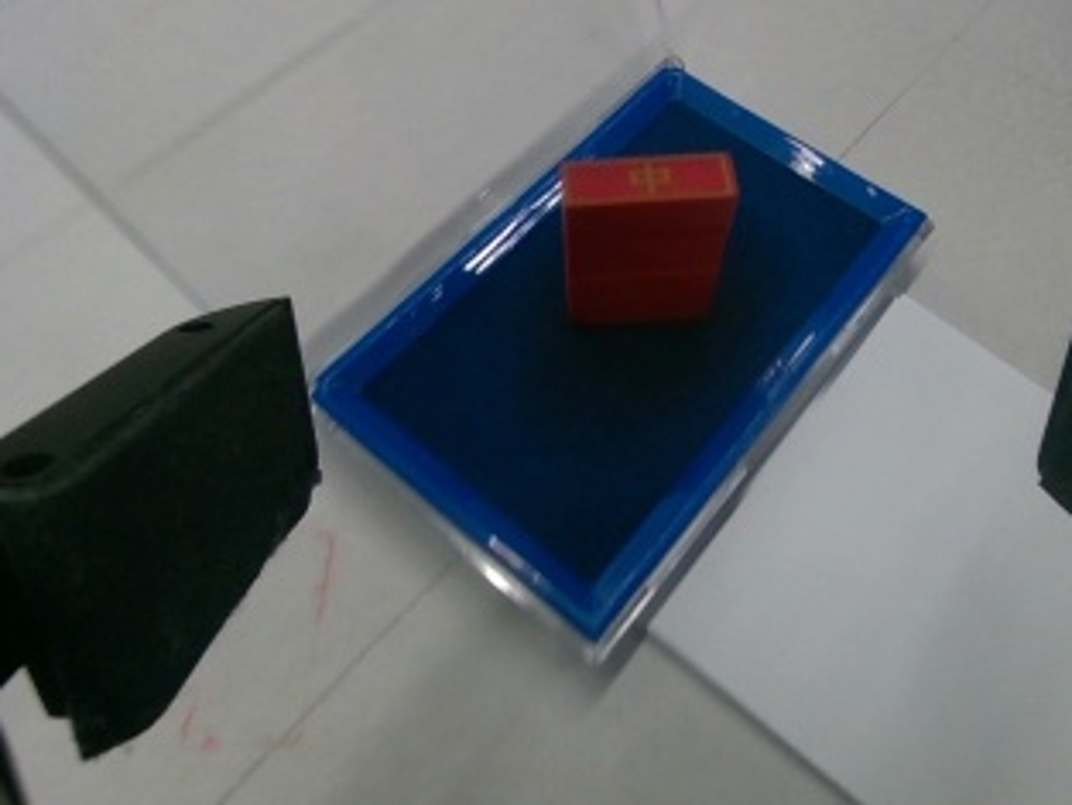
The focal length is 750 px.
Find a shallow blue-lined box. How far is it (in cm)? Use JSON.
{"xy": [587, 429], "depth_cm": 16.1}
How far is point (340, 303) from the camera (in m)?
0.189
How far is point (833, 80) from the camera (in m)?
0.229
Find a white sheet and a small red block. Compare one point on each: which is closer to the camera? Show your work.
White sheet: pixel (960, 549), depth ≈ 16.5 cm
Small red block: pixel (649, 238), depth ≈ 14.4 cm
Compare the depths: 14.4 < 16.5
Closer: small red block
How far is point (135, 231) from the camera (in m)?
0.195
